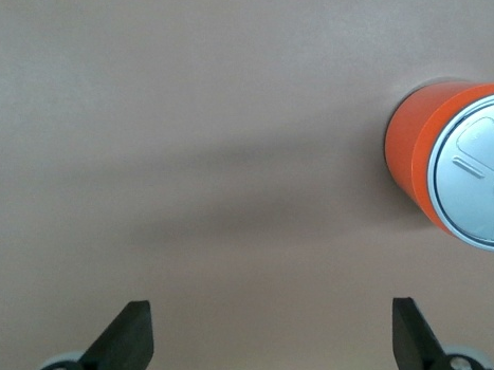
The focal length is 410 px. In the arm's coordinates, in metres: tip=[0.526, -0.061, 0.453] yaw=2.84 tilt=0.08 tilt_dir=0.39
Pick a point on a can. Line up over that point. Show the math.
Can: pixel (493, 159)
Where the gripper would land: (308, 145)
Offset right in the image ≈ 0.193 m
Offset up in the image ≈ 0.013 m, after correcting for the viewing angle (in raw pixels, the point is below the landing spot)
Image right, in the arm's axes = (cos(yaw), sin(yaw)) = (cos(2.84), sin(2.84)) = (-0.955, 0.297)
Image up, in the arm's axes = (-sin(yaw), cos(yaw)) = (-0.297, -0.955)
Move = offset right × image right + offset up × image up = 0.193 × (-0.955, 0.297) + 0.013 × (-0.297, -0.955) = (-0.188, 0.045) m
New position = tip + move = (0.526, -0.061) + (-0.188, 0.045) = (0.338, -0.016) m
Distance to move = √((-0.188)² + 0.045²) = 0.193 m
Lined up already (within 0.02 m)? 0.193 ≥ 0.02, so no
